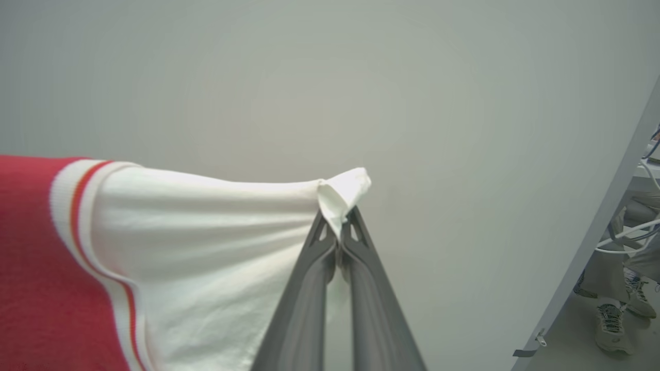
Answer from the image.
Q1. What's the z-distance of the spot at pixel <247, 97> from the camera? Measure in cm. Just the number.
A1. 35.3

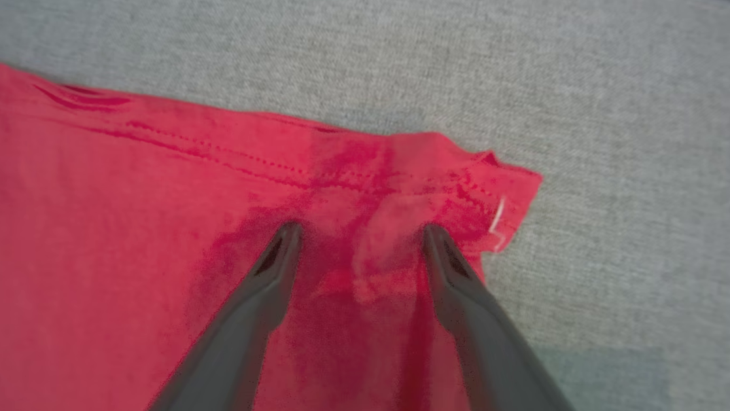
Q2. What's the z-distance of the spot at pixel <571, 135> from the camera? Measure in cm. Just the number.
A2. 9.6

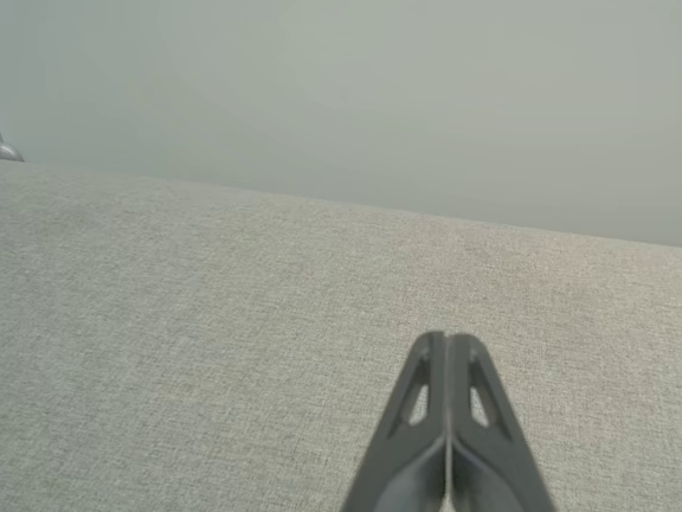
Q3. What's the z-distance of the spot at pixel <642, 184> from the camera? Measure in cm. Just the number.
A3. 59.9

